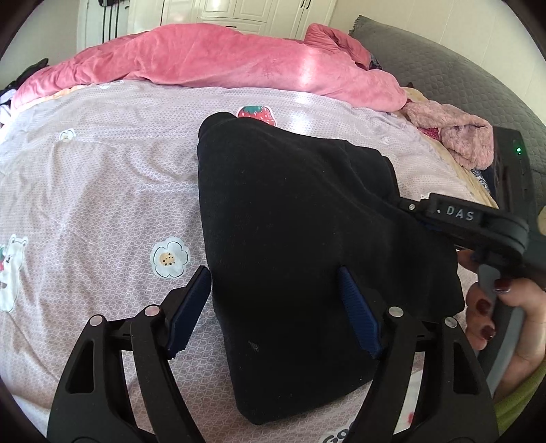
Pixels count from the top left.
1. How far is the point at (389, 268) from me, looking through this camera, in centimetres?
Approximately 14.2cm.
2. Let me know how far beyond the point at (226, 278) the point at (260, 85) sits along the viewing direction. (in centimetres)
Approximately 24.3cm.
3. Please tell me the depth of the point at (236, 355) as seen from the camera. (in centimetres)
Approximately 9.3cm.
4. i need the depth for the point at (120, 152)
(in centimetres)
Approximately 19.6cm.
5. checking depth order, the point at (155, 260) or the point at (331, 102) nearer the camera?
The point at (155, 260).
